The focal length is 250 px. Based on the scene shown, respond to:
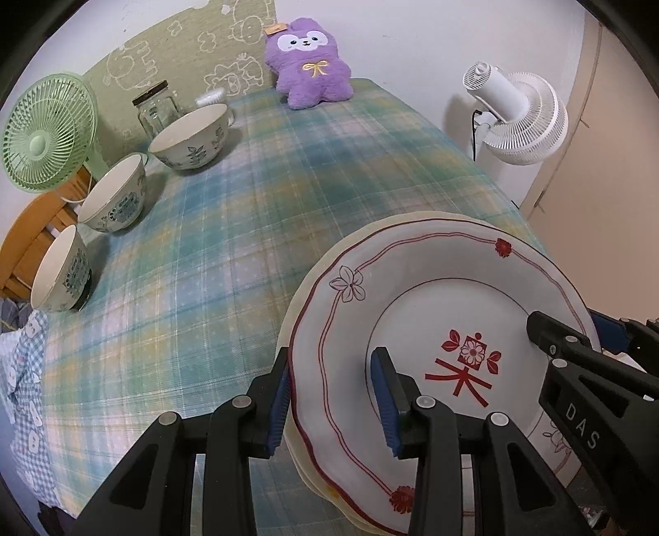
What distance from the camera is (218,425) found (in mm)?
61

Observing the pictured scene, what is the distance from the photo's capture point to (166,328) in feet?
0.627

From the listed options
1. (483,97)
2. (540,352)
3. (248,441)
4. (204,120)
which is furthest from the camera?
(483,97)

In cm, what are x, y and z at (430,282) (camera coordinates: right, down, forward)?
(5.9, -0.3, 14.5)

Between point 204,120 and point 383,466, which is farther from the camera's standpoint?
point 204,120

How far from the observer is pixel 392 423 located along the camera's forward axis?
70 millimetres

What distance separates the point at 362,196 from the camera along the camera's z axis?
0.238 meters

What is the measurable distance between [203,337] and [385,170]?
247 mm

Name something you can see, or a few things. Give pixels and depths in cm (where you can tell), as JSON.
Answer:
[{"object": "plaid-covered table", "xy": [231, 231], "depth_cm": 23.4}, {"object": "purple plush toy", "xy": [309, 62]}, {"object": "glass jar", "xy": [157, 109]}, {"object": "cream plate", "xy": [313, 272]}, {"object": "green fan", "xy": [45, 132]}]

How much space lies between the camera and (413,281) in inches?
5.65

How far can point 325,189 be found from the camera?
24.7 centimetres

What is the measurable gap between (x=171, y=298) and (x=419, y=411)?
227 mm

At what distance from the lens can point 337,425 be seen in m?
0.097

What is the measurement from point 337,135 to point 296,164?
0.083 metres

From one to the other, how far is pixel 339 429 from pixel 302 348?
0.040 m

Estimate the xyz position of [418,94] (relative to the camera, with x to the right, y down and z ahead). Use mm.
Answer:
(230, -514, 502)

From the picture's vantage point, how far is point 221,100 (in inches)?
12.40

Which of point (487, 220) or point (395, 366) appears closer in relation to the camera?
point (395, 366)
